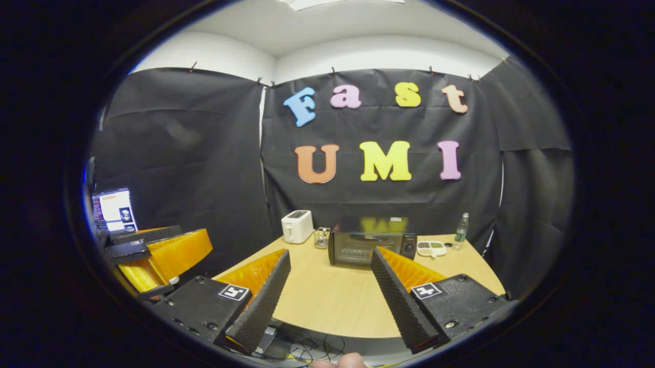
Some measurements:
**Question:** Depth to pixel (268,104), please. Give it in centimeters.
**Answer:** 111.6 cm

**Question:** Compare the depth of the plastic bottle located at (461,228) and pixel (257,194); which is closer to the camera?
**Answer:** The plastic bottle located at (461,228)

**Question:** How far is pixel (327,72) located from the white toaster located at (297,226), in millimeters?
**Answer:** 1394 mm

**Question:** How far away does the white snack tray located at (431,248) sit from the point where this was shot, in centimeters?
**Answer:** 65.0 cm

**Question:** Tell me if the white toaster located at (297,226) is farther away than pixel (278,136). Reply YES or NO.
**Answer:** NO

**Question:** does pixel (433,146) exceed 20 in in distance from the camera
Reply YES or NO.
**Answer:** YES

